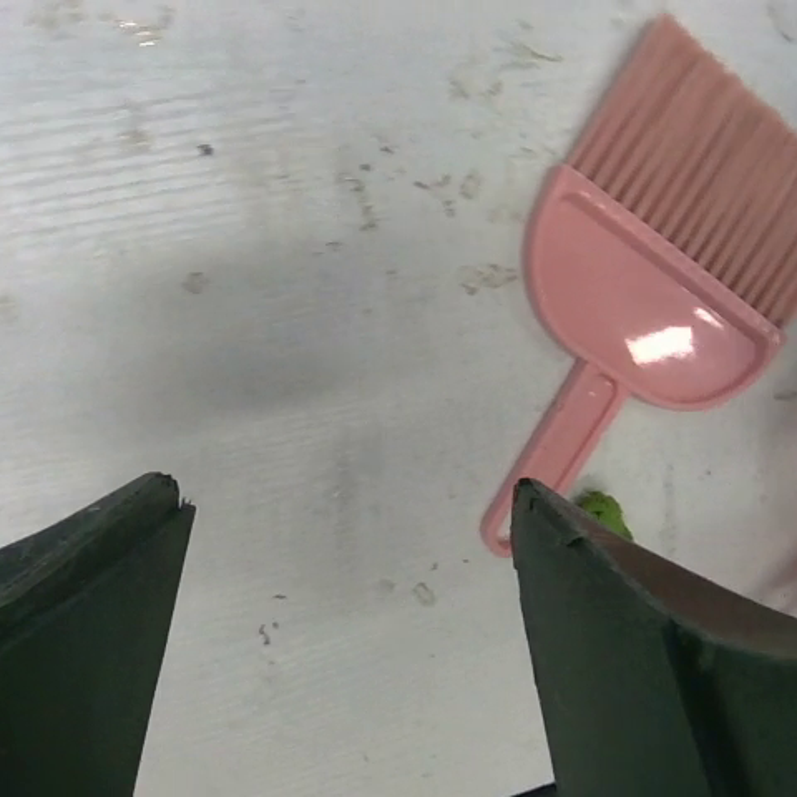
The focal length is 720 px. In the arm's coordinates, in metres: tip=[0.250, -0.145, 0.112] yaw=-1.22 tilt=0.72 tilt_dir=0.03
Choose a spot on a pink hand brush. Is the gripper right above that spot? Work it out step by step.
Pink hand brush: pixel (696, 215)
Going straight down, the gripper lands at: (274, 394)
Offset right in the image ≈ 0.161 m
Offset up in the image ≈ 0.062 m
Image right, in the arm's axes = (cos(yaw), sin(yaw)) = (cos(-1.22), sin(-1.22)) = (0.344, -0.939)
Image up, in the arm's axes = (-sin(yaw), cos(yaw)) = (0.939, 0.344)
Move = offset right × image right + offset up × image up = 0.161 × (0.344, -0.939) + 0.062 × (0.939, 0.344) = (0.114, -0.130) m
New position = tip + move = (0.250, -0.145) + (0.114, -0.130) = (0.364, -0.275) m
Length of the move = √(0.114² + (-0.130)²) = 0.173 m
Lined up (within 0.02 m)? 0.173 ≥ 0.02, so no
